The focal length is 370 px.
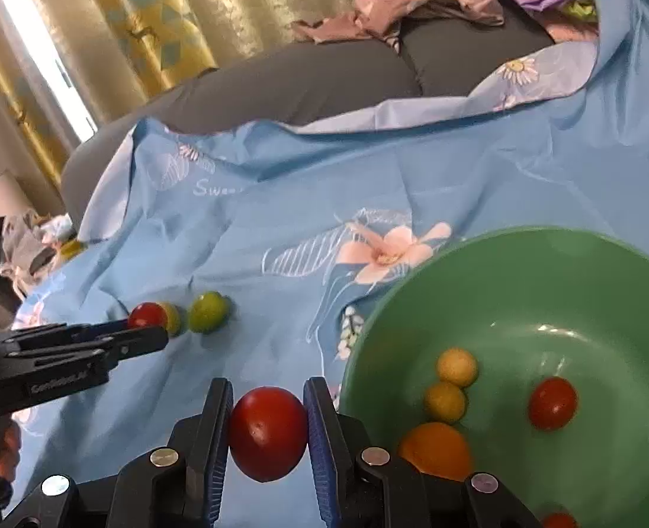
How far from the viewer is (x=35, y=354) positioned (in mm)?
149

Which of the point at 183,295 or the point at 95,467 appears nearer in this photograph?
the point at 95,467

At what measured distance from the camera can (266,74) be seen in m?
0.571

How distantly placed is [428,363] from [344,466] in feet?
0.533

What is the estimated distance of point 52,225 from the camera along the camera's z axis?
737 mm

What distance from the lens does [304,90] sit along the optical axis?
0.561 m

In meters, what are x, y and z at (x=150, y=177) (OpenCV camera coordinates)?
(-0.306, -0.162, 0.590)

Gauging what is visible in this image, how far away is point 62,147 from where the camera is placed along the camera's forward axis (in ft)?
3.037

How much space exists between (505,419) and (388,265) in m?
0.152

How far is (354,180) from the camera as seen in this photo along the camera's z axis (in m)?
0.491

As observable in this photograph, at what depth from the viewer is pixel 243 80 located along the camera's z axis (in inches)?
22.76

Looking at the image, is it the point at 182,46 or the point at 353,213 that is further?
the point at 182,46

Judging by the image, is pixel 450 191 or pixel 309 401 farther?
pixel 450 191

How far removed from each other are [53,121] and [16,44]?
0.321 metres

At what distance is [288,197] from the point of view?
513mm

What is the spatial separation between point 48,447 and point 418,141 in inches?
23.94

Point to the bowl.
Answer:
(625, 266)

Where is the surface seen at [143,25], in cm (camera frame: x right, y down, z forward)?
(-47.6, -69.9, 78.5)
